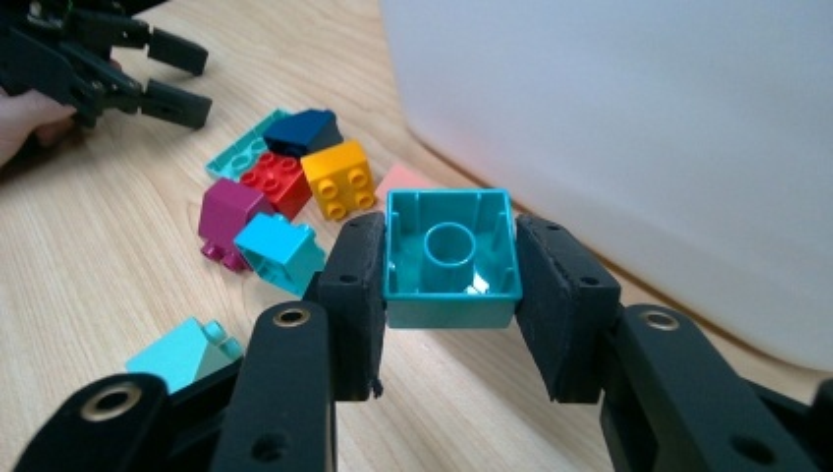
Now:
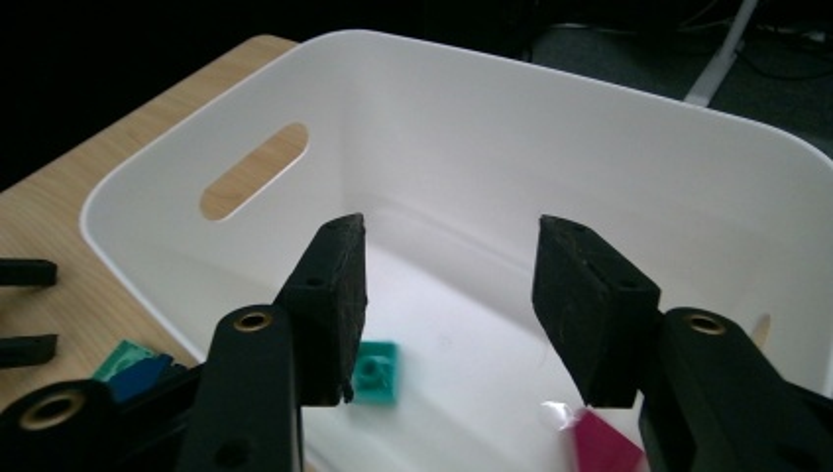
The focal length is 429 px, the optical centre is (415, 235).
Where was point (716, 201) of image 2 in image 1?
out of view
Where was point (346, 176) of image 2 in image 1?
out of view
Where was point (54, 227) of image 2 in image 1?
[198, 35]
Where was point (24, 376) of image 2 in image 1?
[177, 137]
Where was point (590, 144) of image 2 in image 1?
out of view
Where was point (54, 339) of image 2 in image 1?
[208, 106]
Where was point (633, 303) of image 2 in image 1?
on the gripper
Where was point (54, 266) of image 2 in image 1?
[205, 53]
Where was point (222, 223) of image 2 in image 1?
out of view
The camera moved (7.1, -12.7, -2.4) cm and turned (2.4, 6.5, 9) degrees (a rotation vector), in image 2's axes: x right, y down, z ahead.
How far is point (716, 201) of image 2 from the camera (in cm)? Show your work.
Same point in image 1: out of view, so can't triangulate
Depth by eye ≈ 18.4 cm
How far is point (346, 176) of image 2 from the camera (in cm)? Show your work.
Same point in image 1: out of view, so can't triangulate
Depth by eye ≈ 31.8 cm
